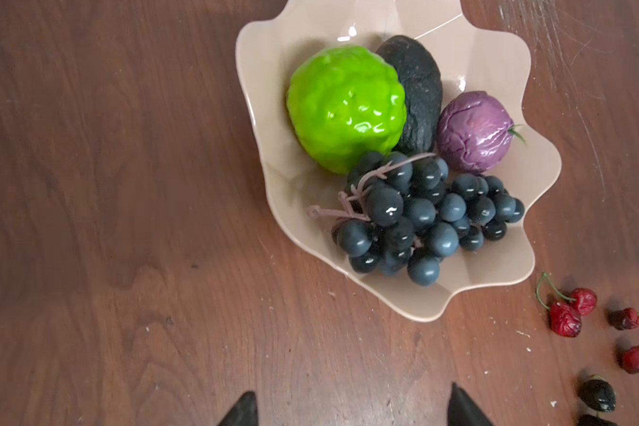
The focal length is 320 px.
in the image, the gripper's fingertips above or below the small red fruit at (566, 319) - below
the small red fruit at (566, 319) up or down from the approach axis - down
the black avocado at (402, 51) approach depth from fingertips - 20.4 cm
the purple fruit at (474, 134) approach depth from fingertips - 18.1 cm
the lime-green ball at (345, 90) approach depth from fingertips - 14.8 cm
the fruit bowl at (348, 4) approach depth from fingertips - 23.6 cm
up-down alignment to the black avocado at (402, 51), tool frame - up: 8.7 cm
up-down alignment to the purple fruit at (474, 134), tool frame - up: 3.5 cm
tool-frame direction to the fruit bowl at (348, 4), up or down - up
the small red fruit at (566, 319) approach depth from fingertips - 17.7 cm
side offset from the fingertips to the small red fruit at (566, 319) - right: 21.1 cm
